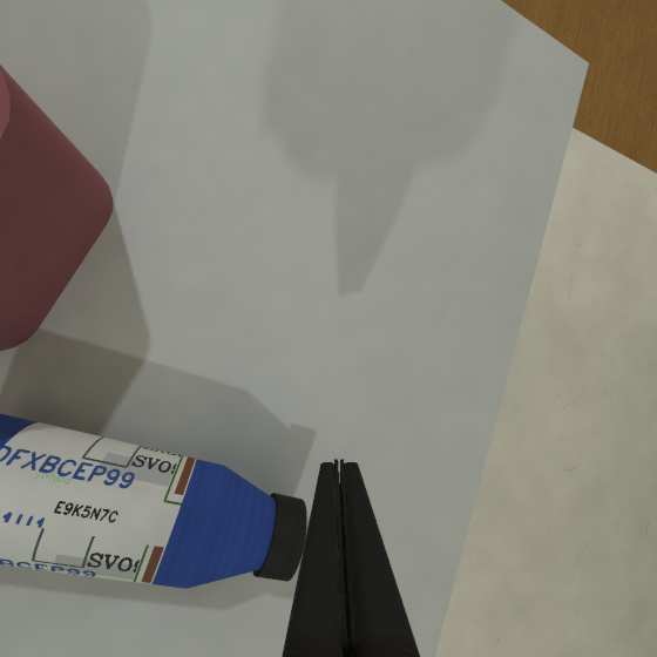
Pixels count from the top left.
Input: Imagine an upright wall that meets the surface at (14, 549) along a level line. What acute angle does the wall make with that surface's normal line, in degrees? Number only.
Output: 18
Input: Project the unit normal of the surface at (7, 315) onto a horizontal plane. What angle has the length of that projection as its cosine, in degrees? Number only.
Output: 0
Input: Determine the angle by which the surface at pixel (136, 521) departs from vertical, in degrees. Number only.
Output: 70
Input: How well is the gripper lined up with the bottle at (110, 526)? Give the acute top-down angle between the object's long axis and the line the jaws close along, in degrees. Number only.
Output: 20
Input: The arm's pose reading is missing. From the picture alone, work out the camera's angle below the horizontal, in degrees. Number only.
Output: 74
